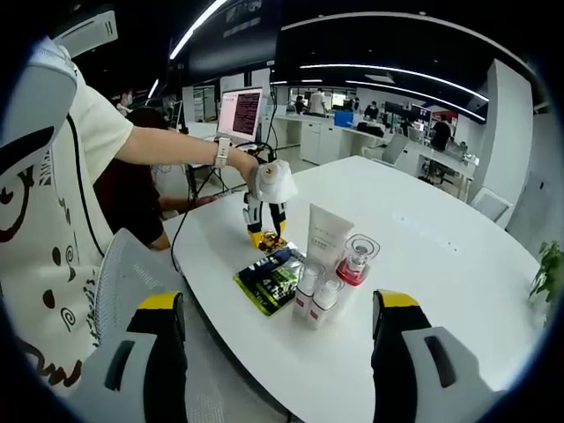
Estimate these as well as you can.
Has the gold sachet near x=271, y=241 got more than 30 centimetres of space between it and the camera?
Yes.
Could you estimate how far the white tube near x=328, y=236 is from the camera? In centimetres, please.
22.1 centimetres.
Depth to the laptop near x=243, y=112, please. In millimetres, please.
668 millimetres.
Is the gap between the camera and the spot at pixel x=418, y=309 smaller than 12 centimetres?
Yes.
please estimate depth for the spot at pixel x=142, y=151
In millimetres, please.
253 millimetres.
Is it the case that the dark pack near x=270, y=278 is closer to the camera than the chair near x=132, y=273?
No.
